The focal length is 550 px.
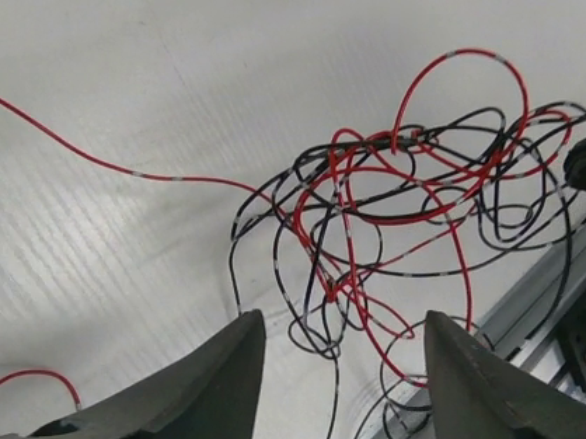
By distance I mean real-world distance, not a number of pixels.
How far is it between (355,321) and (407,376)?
0.162ft

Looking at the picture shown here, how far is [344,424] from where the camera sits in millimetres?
275

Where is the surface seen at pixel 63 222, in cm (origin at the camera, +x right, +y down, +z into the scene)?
(-9.0, 0.2, 22.0)

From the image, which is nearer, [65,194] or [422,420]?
[65,194]

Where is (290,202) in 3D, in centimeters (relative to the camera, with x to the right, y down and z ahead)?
(-0.2, -0.8, 27.2)

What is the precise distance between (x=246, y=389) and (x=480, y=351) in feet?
0.17

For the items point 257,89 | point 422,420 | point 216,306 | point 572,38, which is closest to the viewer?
point 216,306

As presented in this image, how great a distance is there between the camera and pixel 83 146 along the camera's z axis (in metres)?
0.23

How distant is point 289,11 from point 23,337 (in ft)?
0.64

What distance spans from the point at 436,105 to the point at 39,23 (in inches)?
8.39

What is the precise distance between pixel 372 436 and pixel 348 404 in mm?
26

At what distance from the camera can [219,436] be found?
0.10 meters

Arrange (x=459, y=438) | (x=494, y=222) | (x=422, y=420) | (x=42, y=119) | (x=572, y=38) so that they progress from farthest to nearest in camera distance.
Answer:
(x=572, y=38) > (x=494, y=222) > (x=422, y=420) > (x=42, y=119) > (x=459, y=438)

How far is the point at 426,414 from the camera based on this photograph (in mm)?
305

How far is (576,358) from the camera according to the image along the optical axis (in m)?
0.37

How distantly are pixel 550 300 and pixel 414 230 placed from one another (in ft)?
0.46

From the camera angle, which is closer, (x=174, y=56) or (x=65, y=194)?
(x=65, y=194)

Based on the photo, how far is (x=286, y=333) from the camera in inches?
10.40

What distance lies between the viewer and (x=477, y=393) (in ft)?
0.28

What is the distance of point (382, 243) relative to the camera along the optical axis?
29.9 cm

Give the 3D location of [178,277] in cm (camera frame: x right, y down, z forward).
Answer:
(-5.1, 2.6, 24.1)

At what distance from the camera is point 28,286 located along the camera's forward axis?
211 millimetres

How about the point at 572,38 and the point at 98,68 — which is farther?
the point at 572,38
